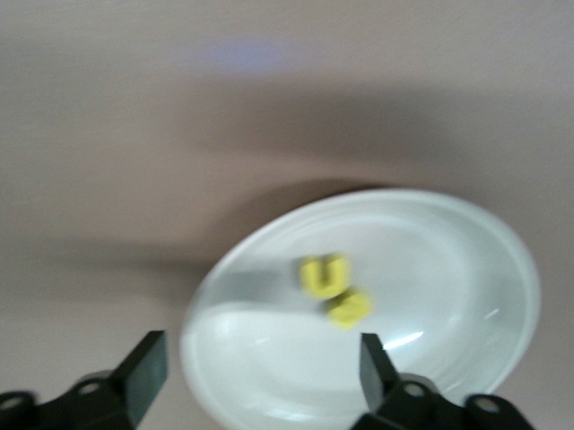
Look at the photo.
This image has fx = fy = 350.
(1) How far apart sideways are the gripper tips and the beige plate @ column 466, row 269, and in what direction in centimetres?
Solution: right: 11.4 centimetres
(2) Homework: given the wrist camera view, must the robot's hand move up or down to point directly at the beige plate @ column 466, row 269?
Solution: up
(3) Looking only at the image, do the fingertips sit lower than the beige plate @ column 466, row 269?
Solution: yes
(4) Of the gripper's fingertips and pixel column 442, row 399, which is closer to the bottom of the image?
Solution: pixel column 442, row 399
